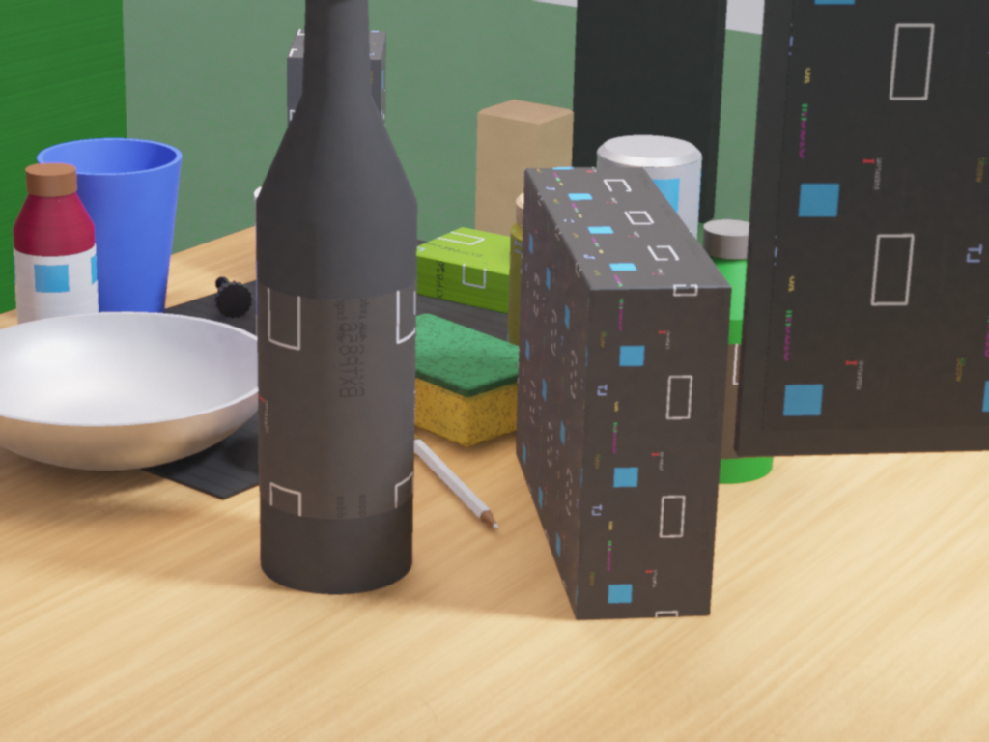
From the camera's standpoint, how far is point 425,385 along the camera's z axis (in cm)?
123.9

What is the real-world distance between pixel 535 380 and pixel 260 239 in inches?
7.70

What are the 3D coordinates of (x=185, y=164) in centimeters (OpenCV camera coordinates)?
(-66.1, -44.1, 467.4)

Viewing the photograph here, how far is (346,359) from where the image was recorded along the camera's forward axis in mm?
1012

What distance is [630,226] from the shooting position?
1069mm

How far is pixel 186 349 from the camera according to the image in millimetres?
1283

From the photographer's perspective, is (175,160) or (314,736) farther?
(175,160)

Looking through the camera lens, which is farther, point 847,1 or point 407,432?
point 407,432

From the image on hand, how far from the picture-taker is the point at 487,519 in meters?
1.129

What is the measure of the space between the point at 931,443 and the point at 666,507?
0.171 meters

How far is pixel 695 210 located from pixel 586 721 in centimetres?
51.7

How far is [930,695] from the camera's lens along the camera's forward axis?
0.974 metres

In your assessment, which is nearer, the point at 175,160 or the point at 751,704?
the point at 751,704

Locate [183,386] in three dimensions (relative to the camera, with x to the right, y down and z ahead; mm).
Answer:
(-181, 9, 1271)

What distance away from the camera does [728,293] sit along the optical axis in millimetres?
985

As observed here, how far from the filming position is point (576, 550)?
1.028 m

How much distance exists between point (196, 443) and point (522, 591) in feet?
0.684

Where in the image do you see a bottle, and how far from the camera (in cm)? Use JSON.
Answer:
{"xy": [53, 247], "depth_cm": 130.6}

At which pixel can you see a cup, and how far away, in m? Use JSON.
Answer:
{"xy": [127, 215], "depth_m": 1.365}
